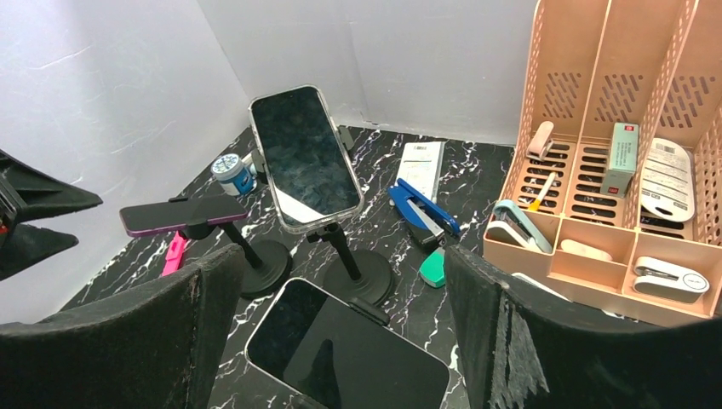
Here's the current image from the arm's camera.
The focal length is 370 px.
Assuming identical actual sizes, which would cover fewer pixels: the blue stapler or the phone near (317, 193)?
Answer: the blue stapler
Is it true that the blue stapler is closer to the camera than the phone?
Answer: no
